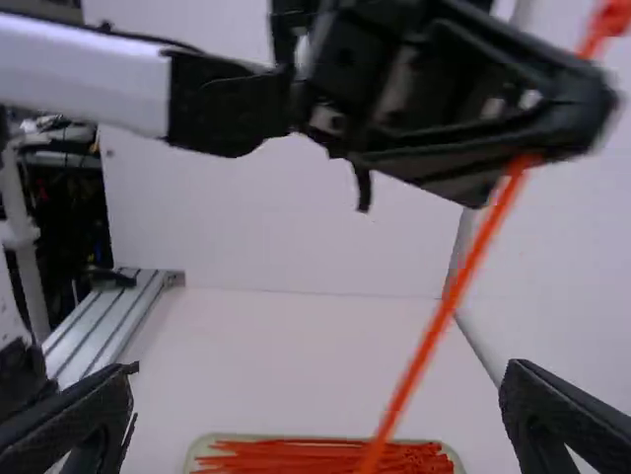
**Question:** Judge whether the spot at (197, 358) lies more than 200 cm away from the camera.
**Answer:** No.

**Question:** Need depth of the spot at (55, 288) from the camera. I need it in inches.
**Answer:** 69.8 in.

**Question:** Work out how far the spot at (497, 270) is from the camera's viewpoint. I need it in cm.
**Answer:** 76.5 cm.

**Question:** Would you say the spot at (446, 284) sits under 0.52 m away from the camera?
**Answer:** No.

